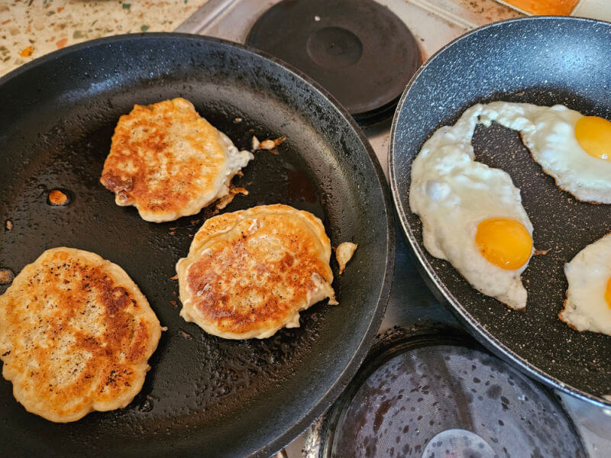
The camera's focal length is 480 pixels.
- For this image, determine the depth of the spot at (364, 99). Answer in metres. Roughly is fine.
- 0.35 m.
- For this image, determine the depth of the fried egg at (472, 213). Answer in metres. Roughly is fine.
- 0.31 m.
- For this image, determine the depth of the egg yolk at (504, 242). Answer in metres. Roughly is fine.
- 0.30 m.
- For this image, determine the depth of the spot at (151, 304). Answer in metres. Roughly is fine.
- 0.30 m.
- For this image, determine the depth of the fried pancake at (254, 272). Answer in metres. Roughly is fine.
- 0.30 m.
